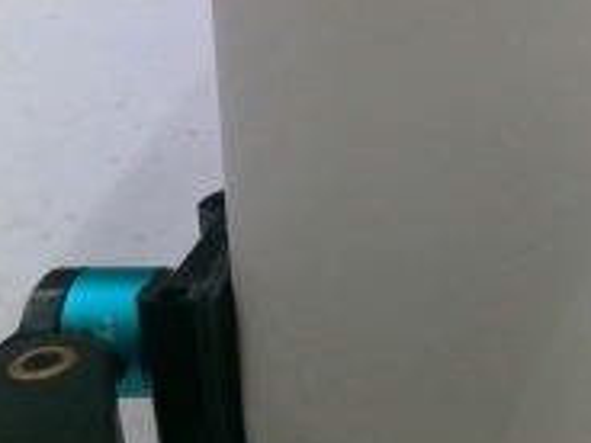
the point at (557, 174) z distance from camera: 6.1 centimeters
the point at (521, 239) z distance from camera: 6.3 centimeters
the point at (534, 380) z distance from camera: 6.5 centimeters
